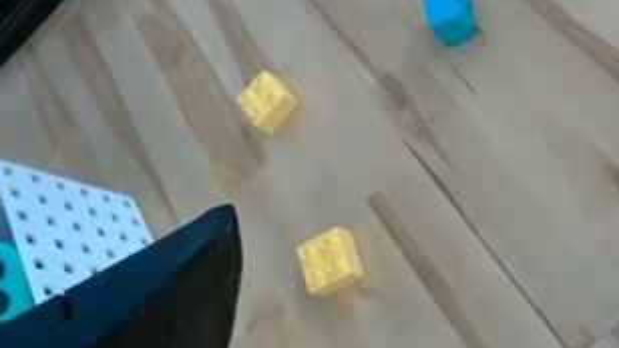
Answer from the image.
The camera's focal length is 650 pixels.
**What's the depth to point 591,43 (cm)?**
roughly 36.8 centimeters

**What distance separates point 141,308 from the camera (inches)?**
roughly 3.0 inches

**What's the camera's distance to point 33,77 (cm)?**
roughly 68.5 centimeters

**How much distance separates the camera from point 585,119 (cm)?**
roughly 36.0 centimeters

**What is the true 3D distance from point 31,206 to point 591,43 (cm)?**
roughly 36.7 centimeters

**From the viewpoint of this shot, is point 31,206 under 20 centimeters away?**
no

